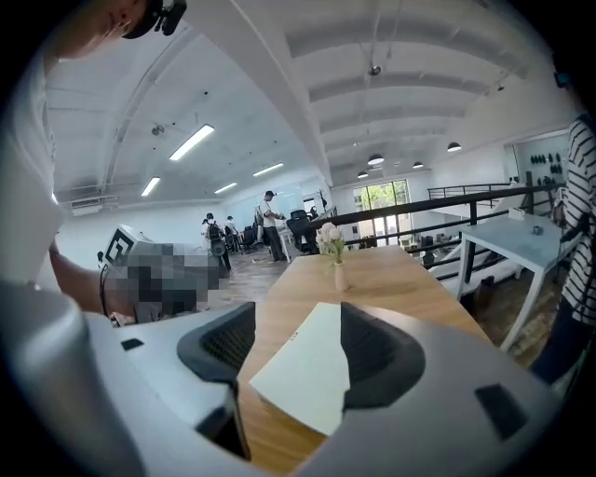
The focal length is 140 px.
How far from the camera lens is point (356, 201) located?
592.9 centimetres

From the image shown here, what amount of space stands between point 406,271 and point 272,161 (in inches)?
236.35

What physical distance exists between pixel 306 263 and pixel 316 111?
13.470ft

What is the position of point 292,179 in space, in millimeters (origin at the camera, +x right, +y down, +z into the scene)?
(-189, -2255, 5351)

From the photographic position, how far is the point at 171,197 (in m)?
4.243

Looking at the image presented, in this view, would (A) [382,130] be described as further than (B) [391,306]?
Yes

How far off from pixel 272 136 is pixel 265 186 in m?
2.031

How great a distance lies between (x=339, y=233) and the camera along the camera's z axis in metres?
0.556

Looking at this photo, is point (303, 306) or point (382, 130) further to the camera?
point (382, 130)

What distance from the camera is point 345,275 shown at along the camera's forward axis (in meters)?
0.572

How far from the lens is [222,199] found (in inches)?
230.34

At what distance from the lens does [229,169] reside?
5213 mm

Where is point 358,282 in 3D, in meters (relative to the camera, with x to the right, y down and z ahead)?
(0.281, 0.218, 0.605)

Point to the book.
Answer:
[306, 368]

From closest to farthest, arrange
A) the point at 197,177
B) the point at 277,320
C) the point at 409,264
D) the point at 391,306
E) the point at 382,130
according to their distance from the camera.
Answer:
the point at 391,306
the point at 277,320
the point at 409,264
the point at 382,130
the point at 197,177

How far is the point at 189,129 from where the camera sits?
2.321m

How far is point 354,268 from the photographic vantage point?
745 mm

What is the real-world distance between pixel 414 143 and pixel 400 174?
1.628 meters
